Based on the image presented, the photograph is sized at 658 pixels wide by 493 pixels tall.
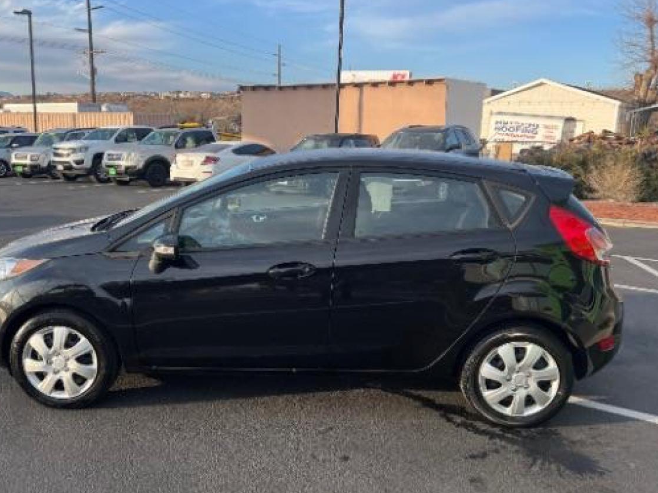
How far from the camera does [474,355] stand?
148 inches

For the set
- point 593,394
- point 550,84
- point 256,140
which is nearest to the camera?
point 593,394

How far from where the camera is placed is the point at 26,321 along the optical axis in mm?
3759

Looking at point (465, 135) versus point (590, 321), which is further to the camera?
point (465, 135)

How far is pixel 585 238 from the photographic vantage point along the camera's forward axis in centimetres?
379

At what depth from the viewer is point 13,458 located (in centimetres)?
328

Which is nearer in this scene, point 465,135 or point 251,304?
point 251,304

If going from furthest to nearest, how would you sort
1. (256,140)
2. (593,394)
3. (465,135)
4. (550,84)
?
(550,84) → (256,140) → (465,135) → (593,394)

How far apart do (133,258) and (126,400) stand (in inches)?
38.6

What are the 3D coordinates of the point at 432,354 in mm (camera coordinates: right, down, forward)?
(614, 644, 3775)

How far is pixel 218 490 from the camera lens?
3085mm

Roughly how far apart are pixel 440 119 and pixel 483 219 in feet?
73.0

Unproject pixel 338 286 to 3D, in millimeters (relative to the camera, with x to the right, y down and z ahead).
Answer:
(51, 232, 3638)

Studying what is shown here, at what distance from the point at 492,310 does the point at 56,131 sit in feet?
78.2

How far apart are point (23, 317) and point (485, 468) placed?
282 centimetres

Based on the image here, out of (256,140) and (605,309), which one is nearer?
(605,309)

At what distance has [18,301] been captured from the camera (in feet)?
12.1

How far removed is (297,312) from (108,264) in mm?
1158

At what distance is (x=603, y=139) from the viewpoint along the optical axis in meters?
18.8

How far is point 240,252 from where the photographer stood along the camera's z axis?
3666 mm

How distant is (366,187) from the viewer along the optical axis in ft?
12.4

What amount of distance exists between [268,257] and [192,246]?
46 centimetres

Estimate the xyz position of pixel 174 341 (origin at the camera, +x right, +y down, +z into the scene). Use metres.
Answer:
(-0.92, 0.57, 3.71)
